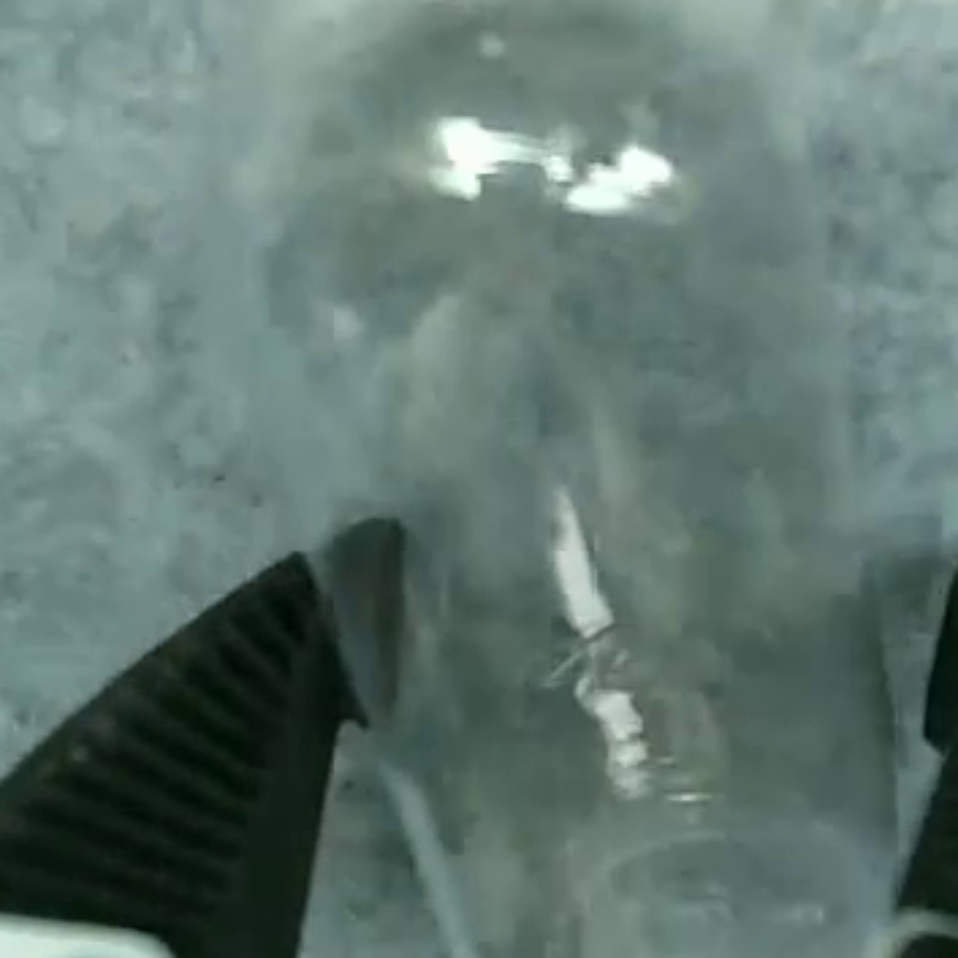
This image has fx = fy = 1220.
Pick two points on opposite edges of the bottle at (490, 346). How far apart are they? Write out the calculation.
Actual size ≈ 5.4 cm
Edges: (260, 378), (827, 301)
Size in the image = √((827 − 260)² + (378 − 301)²) = 572 px
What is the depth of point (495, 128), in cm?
10.5
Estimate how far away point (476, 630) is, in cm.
11.5
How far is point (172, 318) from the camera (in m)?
0.114
